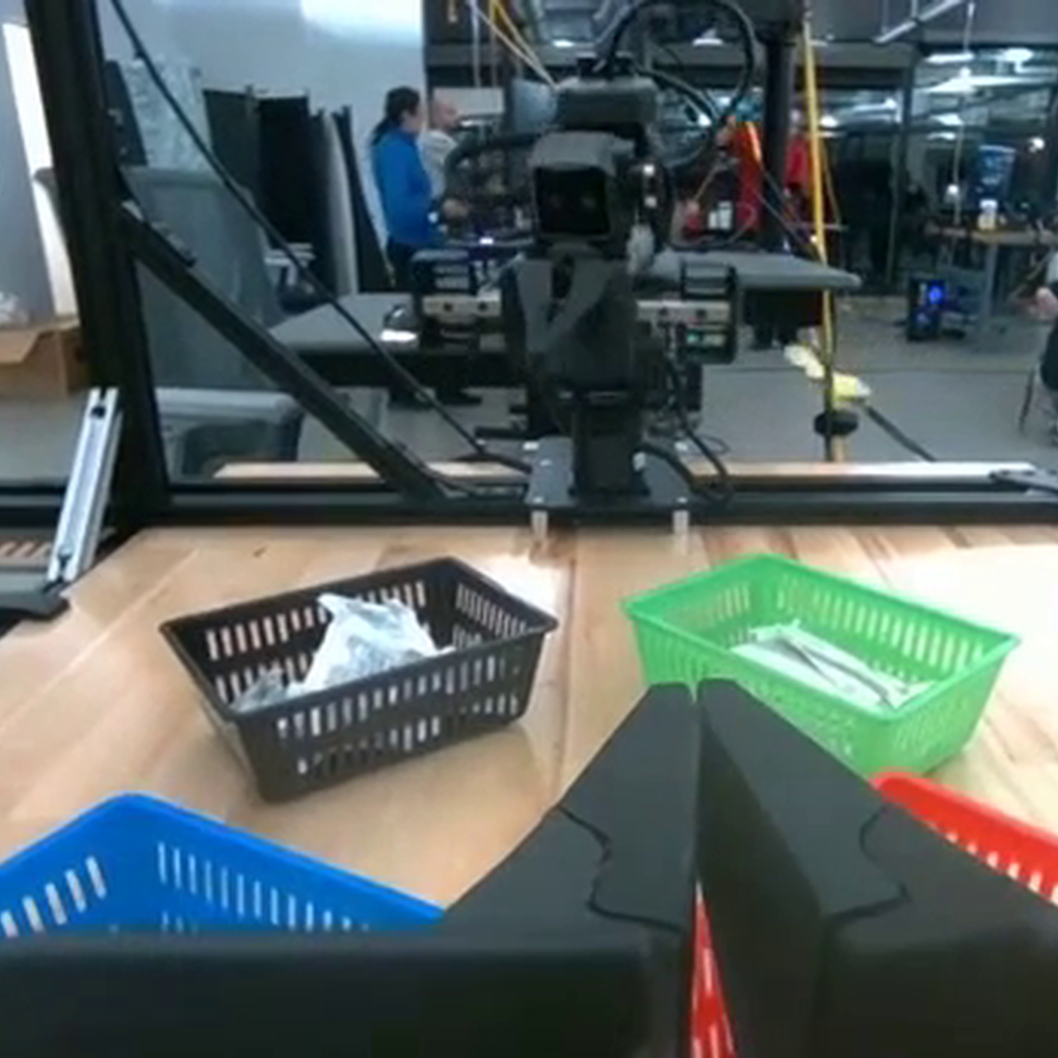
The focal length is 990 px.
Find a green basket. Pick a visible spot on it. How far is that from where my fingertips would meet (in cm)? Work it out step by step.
Where the fingertips would meet: at (708, 720), depth ≈ 10.9 cm
Green basket: at (752, 603), depth ≈ 54.1 cm
Ahead = object depth - fingertip depth = 54.1 - 10.9 = 43.2 cm
Right of the fingertips ≈ 6.6 cm
Down from the fingertips ≈ 1.0 cm
Straight-line distance = sqrt(ahead^2 + right^2 + down^2) = sqrt(43.2^2 + 6.6^2 + 1.0^2) = 43.7 cm
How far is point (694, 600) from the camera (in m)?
0.51
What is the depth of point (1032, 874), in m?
0.31
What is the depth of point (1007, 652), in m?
0.43
